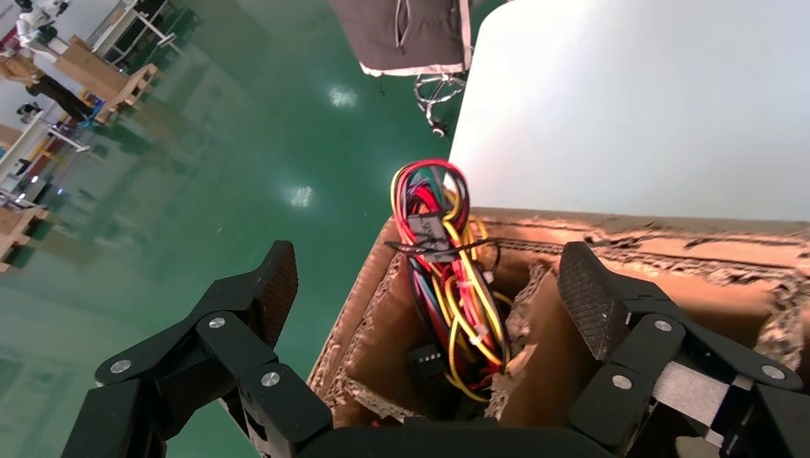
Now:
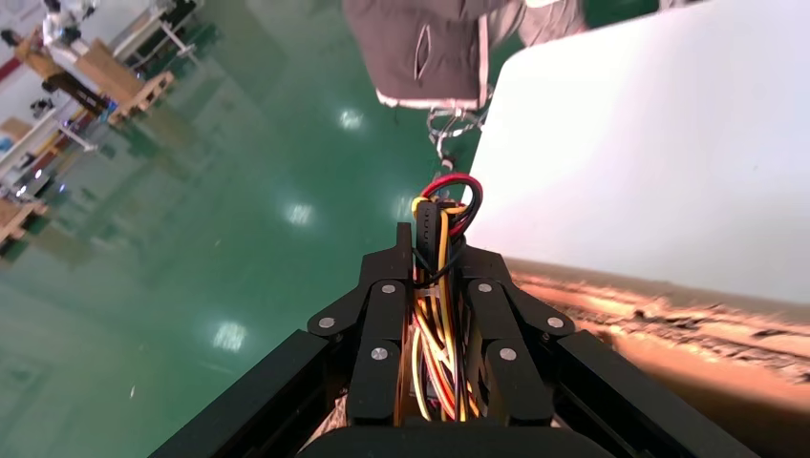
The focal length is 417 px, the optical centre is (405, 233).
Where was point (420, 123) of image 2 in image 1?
[408, 91]
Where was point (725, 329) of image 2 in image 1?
[661, 244]
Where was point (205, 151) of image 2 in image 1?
[197, 141]
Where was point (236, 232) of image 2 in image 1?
[236, 219]
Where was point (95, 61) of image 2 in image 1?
[76, 59]
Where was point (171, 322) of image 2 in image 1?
[183, 312]
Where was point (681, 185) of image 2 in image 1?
[660, 128]
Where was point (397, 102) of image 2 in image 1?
[382, 73]
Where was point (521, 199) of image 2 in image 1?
[505, 157]
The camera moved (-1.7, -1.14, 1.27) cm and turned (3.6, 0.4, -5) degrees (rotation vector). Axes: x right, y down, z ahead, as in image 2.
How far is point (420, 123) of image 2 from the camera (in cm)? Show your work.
In image 1: (408, 91)
Lens distortion: small
Without the rotation = (408, 91) rotated by (-3.6, -0.4, 5) degrees = (416, 120)
Parallax in x = 416 - 420 = -4 px, too small to triangulate
Depth ~ 209.6 cm
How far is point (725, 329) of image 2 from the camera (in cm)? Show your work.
In image 1: (661, 244)
Lens distortion: small
Without the rotation = (661, 244) rotated by (-3.6, -0.4, 5) degrees = (655, 292)
Parallax in x = 655 - 725 = -70 px
Pixels from centre = 655 - 405 = 250 px
Depth = (focal length * move right - pixels from centre * move ahead) / parallax = (417 * (-1.7) - 250 * 1.27) / (-70) = (-708.9 - 317.5) / (-70) = -1026.4 / (-70) = 14.7 cm
